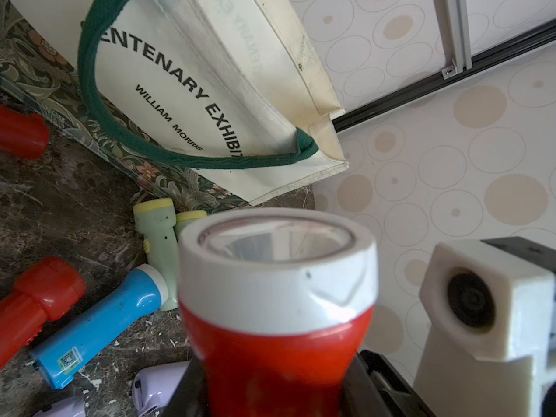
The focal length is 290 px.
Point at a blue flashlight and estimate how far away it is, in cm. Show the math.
Pixel: (73, 345)
Edges: (88, 309), (113, 340)
Span in pixels = √((113 − 88)² + (340 − 309)²) = 40 px
True span ≈ 3.5 cm
Distance = focal length × true span / span in pixels = 290 × 3.5 / 40 = 25.4 cm
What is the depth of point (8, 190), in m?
0.263
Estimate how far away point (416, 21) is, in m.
0.619
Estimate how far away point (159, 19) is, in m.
0.195
